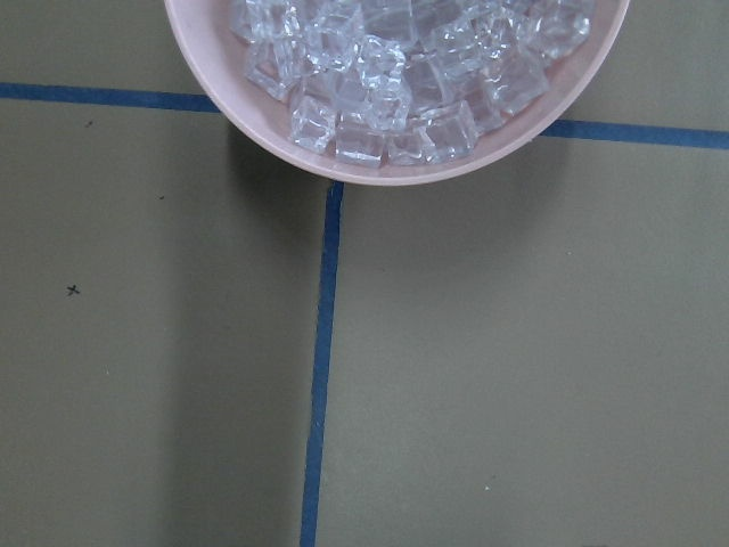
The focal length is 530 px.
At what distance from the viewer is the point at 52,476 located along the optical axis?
36.3cm

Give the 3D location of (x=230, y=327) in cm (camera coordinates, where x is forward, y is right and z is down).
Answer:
(34.7, -8.9, 3.7)

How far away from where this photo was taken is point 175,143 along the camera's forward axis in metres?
0.338

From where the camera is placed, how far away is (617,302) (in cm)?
33.1

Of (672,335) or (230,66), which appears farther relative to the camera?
(672,335)

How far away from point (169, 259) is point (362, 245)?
0.128 metres

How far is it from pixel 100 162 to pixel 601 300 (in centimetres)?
33.3

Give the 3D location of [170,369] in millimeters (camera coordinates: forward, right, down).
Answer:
(352, -131, 66)

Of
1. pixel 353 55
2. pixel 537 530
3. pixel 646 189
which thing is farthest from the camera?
pixel 537 530

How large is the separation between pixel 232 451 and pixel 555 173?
0.907ft

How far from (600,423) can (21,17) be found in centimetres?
45.5

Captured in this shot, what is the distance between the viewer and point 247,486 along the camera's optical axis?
1.167 feet

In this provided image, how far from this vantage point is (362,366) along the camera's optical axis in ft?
1.129

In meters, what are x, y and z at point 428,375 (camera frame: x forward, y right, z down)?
(0.342, 0.041, 0.067)

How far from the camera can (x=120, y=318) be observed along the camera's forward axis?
1.151 feet

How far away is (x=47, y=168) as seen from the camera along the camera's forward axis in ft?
1.131

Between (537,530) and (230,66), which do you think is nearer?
(230,66)

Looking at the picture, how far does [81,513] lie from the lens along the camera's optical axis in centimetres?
36.4

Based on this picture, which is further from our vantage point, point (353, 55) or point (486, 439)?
point (486, 439)

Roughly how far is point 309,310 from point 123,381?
0.446 feet

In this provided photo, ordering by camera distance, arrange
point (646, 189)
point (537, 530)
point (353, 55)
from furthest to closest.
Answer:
point (537, 530) → point (646, 189) → point (353, 55)

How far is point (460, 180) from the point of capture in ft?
1.082

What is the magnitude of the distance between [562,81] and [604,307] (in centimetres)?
15.1
